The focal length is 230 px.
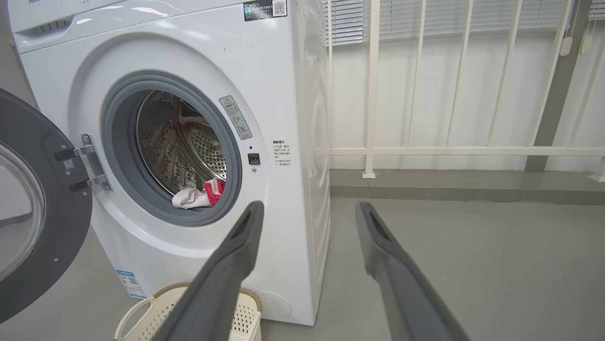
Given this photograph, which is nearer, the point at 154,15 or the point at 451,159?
the point at 154,15

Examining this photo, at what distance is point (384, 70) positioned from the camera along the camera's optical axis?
1266 millimetres

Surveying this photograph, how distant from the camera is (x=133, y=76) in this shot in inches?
17.46

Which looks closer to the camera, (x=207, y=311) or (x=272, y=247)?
(x=207, y=311)

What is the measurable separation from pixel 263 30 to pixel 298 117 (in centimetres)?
13.9

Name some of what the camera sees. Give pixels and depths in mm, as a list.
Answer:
- white railing (449, 151): 1261 mm

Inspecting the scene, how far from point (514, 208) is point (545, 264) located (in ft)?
1.384

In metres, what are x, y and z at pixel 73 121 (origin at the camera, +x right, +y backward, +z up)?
(-0.516, -0.505, 0.156)

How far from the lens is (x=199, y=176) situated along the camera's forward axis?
913mm

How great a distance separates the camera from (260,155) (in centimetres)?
45.3

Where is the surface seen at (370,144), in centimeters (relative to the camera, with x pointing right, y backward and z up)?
(39.9, -133.0, 26.0)

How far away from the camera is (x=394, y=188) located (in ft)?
4.129

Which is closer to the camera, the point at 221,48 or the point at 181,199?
the point at 221,48

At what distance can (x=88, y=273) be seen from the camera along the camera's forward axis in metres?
0.910

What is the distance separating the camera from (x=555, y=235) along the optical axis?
0.875 m

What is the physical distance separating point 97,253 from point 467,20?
2.002 metres

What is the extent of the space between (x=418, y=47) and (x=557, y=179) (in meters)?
1.010

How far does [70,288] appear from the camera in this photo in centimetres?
83.0
